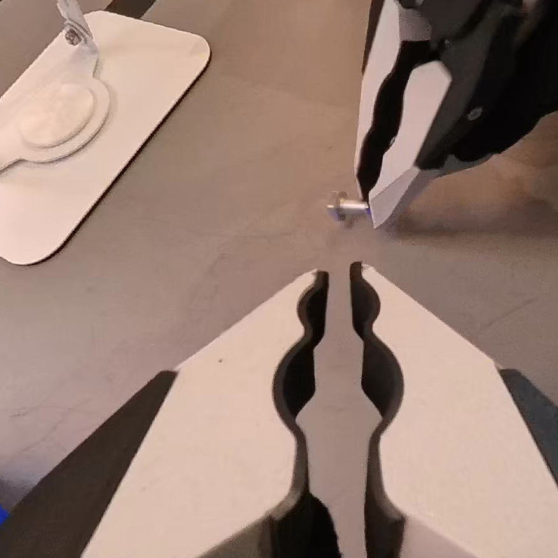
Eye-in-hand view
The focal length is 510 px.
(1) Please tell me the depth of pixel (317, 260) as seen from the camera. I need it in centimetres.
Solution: 30.8
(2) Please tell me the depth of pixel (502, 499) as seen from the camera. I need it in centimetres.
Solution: 6.5
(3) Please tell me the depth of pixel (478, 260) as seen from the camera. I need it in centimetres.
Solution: 27.3
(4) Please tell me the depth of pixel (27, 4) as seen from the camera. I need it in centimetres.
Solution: 55.9
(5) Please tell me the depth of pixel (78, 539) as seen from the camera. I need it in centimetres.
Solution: 6.7
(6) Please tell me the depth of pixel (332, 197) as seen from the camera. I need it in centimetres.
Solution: 31.3
